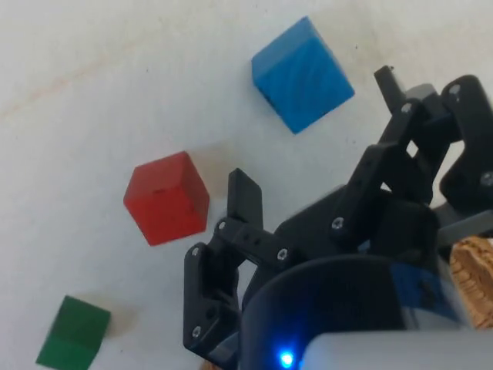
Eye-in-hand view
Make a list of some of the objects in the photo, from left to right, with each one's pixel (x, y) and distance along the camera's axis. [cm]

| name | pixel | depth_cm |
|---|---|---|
| green wooden cube | [74, 339] | 44.9 |
| red wooden cube | [168, 199] | 35.0 |
| blue wooden cube | [297, 73] | 29.1 |

